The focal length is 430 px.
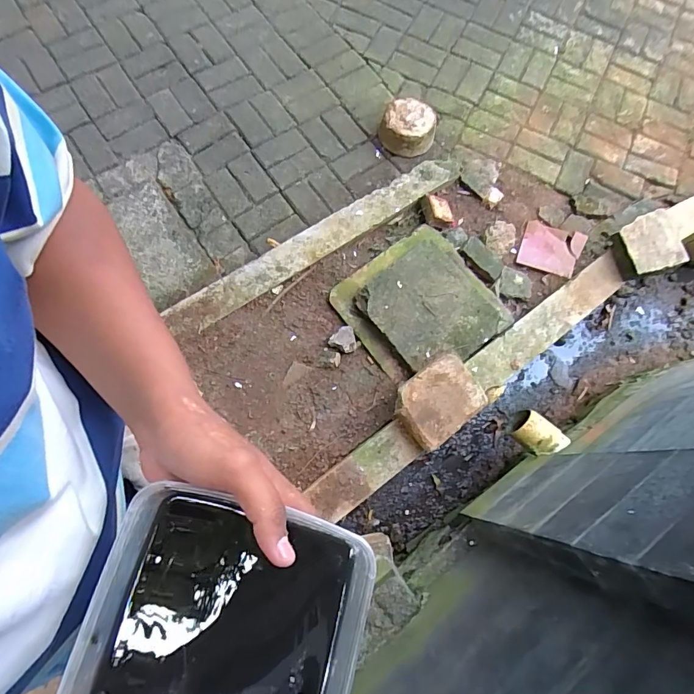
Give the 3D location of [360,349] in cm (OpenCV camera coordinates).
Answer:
(4.4, 0.7, 146.1)

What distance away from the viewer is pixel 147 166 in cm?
157.8

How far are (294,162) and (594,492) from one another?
1.468m

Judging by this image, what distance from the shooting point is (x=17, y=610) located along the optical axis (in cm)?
24.8

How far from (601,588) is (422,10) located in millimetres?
2423

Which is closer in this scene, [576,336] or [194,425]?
[194,425]

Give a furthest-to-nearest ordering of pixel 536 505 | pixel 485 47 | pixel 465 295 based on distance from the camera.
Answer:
pixel 485 47 → pixel 465 295 → pixel 536 505

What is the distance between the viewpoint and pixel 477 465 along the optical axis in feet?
5.519

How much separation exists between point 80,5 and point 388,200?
1299 millimetres

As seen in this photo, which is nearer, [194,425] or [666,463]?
[194,425]

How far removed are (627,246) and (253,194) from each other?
4.352 ft

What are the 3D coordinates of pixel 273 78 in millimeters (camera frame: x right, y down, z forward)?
(-296, -1081, 1752)

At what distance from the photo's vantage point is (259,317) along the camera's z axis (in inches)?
57.12

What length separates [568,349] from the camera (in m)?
1.857

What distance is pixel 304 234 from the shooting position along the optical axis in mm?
1526

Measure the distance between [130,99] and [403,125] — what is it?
1.038 meters

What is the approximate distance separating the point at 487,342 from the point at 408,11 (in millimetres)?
1737

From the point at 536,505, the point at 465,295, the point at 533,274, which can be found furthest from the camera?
the point at 533,274

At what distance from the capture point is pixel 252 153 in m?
1.650

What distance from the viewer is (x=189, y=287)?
5.001 ft

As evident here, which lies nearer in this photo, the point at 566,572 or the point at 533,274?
the point at 566,572

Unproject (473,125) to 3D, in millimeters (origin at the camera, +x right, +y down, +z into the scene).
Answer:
(546, -954, 1875)

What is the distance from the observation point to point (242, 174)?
1.632m
